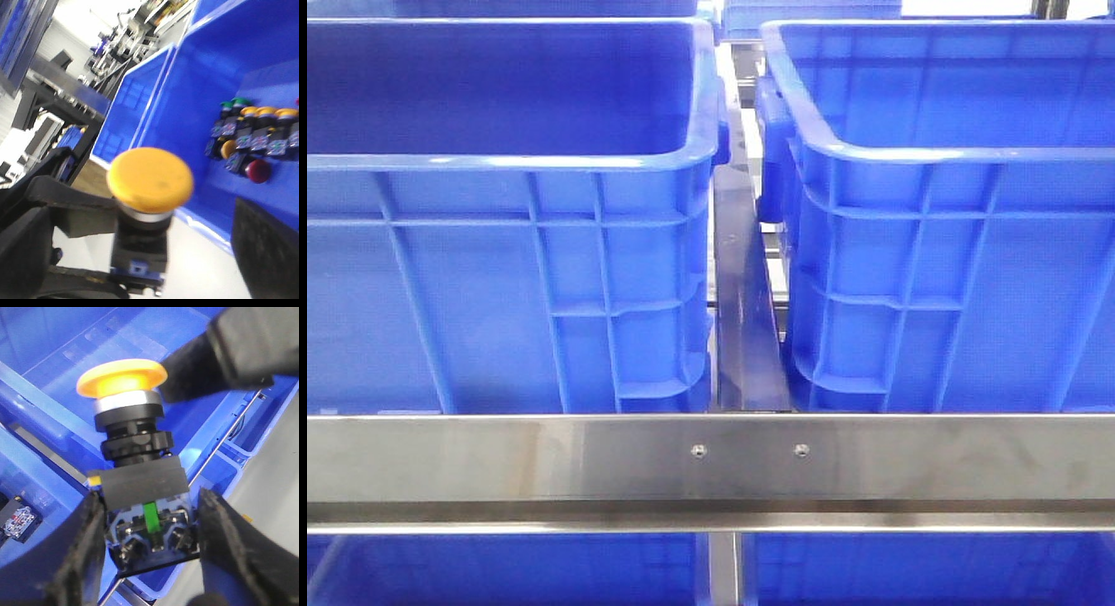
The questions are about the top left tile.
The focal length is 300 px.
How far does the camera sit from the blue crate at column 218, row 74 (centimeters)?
65 cm

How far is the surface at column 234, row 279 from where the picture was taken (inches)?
17 in

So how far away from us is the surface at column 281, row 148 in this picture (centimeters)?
43 cm

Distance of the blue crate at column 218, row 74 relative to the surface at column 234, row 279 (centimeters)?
40 cm

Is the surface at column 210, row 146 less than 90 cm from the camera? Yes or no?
yes

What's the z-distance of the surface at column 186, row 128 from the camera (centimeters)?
64 cm

